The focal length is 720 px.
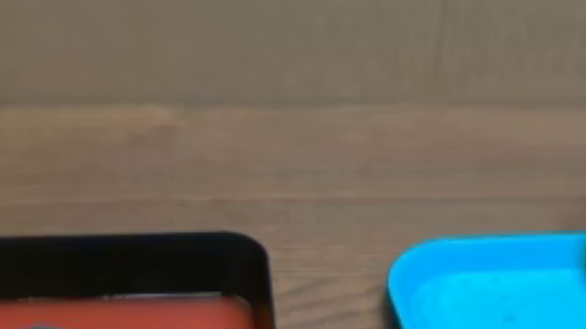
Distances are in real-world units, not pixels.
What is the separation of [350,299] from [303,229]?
0.074m

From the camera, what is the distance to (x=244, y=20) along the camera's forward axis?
0.599m

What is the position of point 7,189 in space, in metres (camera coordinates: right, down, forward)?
(-0.195, 0.017, 0.476)

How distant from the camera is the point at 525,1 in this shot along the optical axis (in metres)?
0.604

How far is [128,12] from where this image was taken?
1.942 feet

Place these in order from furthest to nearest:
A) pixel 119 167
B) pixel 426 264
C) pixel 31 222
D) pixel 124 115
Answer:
1. pixel 124 115
2. pixel 119 167
3. pixel 31 222
4. pixel 426 264

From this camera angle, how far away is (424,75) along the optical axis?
628 mm

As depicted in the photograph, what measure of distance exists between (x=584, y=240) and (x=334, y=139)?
208 millimetres

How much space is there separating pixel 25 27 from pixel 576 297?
469 millimetres

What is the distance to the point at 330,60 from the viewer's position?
24.34 inches

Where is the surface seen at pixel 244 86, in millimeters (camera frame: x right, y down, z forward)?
(-43, -67, 624)

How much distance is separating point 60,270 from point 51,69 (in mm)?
301

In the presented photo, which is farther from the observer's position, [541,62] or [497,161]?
[541,62]

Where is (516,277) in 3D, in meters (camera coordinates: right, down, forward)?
(0.124, 0.063, 0.400)

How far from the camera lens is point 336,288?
39.3 cm

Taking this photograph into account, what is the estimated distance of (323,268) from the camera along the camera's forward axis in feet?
1.336

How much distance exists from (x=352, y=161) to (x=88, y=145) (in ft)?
0.658

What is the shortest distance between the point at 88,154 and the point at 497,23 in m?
0.351

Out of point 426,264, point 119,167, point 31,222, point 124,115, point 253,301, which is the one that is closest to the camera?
point 253,301

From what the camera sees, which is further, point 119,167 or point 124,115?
point 124,115

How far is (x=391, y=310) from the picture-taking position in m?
0.377

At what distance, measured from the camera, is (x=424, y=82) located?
630mm

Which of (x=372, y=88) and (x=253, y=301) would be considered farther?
(x=372, y=88)
